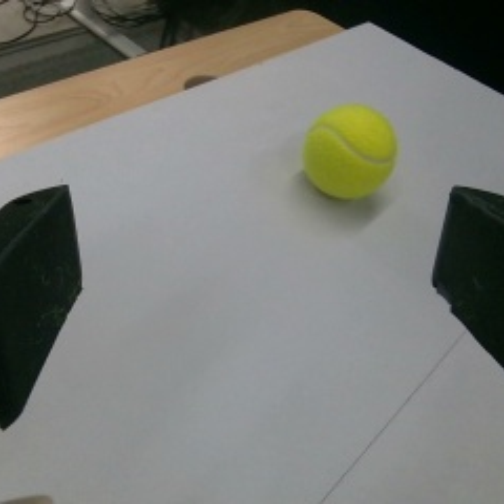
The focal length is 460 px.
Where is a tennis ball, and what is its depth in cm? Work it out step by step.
Location: (351, 137)
Edges: (303, 152), (395, 152)
Size in pixels = 395 - 303 = 92 px
Real size ≈ 6.2 cm
Depth = focal length * real size / size in pixels = 460 * 6.2 / 92 = 31.0 cm
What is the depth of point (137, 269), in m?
0.28
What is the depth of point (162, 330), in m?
0.26
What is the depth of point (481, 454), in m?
0.23
